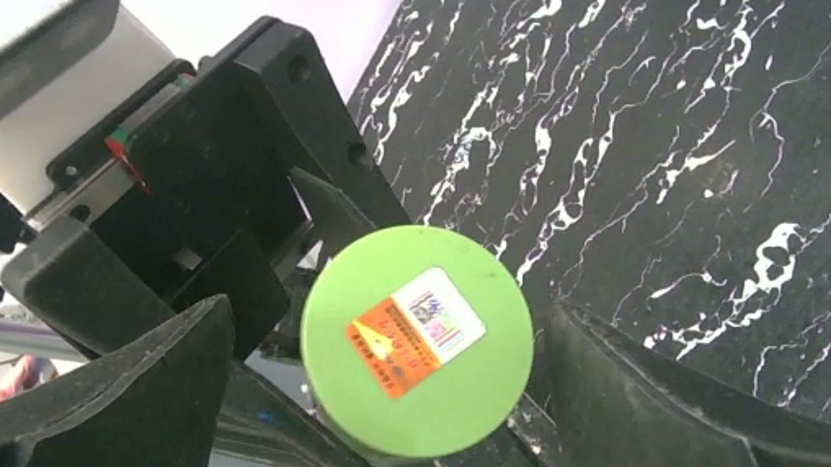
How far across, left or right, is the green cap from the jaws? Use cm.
right by 0.6 cm
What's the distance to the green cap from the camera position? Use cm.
around 13.9 cm
